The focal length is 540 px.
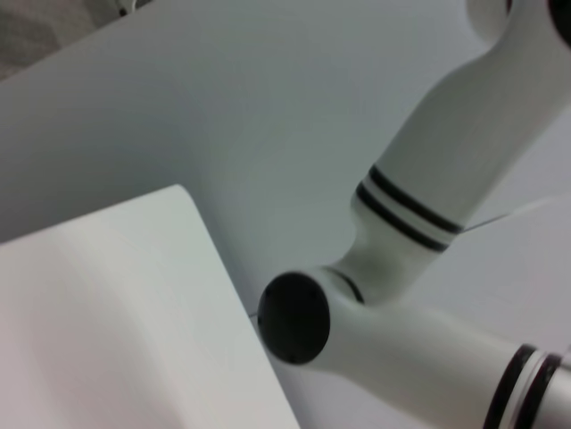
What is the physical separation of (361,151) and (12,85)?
44.1 centimetres

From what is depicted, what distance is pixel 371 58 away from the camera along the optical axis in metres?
0.63

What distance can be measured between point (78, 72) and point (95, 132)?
0.245 ft

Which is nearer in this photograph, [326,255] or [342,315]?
[342,315]

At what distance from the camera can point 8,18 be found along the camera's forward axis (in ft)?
5.39

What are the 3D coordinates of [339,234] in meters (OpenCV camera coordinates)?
(0.058, 0.023, 0.655)

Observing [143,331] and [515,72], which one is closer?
[515,72]

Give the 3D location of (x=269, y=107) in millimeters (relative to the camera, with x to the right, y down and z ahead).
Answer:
(-26, -130, 648)

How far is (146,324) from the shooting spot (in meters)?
0.47

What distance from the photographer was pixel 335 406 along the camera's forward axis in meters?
0.68

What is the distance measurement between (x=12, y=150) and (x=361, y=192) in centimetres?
56.9

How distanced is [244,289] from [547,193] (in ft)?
1.23

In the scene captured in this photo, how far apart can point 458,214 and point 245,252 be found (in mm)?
431

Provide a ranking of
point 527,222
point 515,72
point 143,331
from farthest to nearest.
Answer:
1. point 527,222
2. point 143,331
3. point 515,72

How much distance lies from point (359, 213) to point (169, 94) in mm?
444

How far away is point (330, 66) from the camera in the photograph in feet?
2.08

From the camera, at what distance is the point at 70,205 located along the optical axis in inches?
27.16

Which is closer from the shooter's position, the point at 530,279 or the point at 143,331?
the point at 143,331

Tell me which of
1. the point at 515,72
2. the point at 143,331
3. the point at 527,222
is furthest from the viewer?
the point at 527,222

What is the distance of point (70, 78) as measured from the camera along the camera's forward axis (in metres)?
0.67

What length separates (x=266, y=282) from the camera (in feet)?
2.21

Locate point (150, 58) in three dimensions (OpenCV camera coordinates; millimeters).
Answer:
(-171, -190, 658)

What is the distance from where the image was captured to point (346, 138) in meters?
0.64
